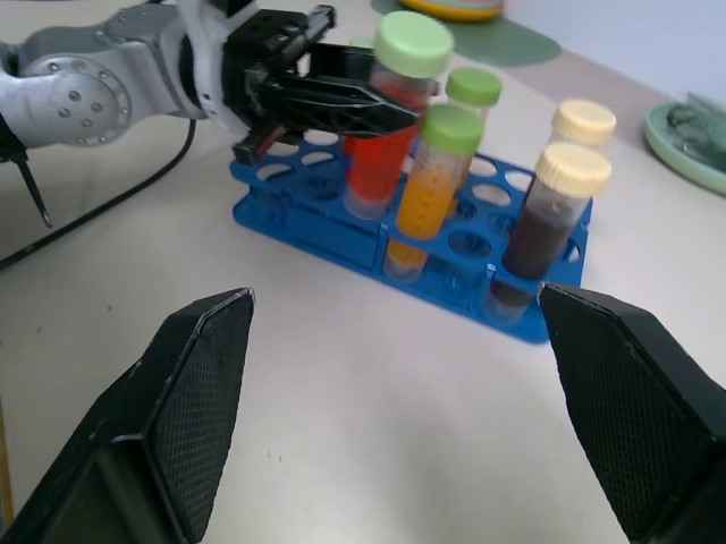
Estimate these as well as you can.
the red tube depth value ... 242 mm
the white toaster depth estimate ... Not in the image
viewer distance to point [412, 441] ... 229 mm
